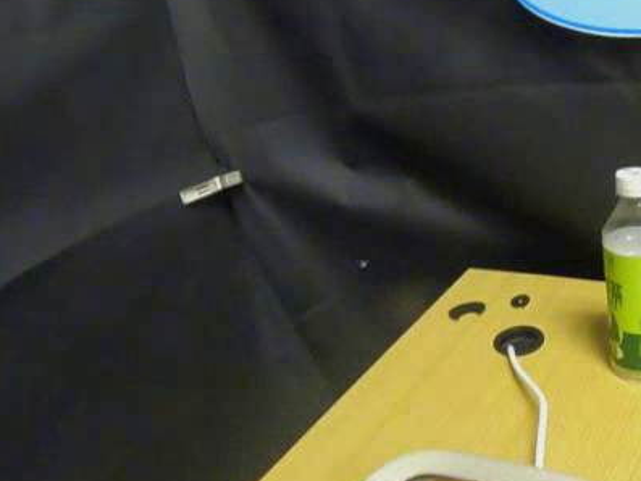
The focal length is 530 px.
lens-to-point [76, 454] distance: 66.1 cm.
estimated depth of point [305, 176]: 79.1 cm.
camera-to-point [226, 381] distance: 83.0 cm.
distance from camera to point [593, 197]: 55.7 cm.
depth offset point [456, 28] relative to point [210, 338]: -24.7 cm.
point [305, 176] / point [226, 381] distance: 38.9 cm.
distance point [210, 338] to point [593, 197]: 60.0 cm.
